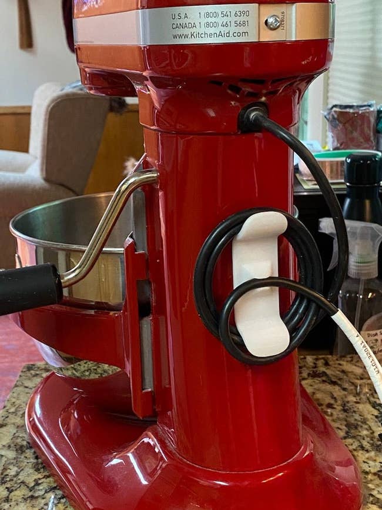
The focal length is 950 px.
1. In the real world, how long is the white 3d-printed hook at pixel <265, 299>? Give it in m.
Based on the photo, the length of the white 3d-printed hook at pixel <265, 299> is estimated at 0.097 meters.
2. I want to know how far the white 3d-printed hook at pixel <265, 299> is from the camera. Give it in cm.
The z-distance from the camera to the white 3d-printed hook at pixel <265, 299> is 65.5 centimeters.
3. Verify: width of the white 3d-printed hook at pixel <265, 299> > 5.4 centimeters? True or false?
False
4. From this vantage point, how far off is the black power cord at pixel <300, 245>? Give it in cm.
In this image, the depth of the black power cord at pixel <300, 245> is roughly 65.1 centimeters.
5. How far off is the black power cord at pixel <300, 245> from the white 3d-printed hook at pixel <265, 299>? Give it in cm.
The distance from the white 3d-printed hook at pixel <265, 299> to the black power cord at pixel <300, 245> is 4.4 centimeters.
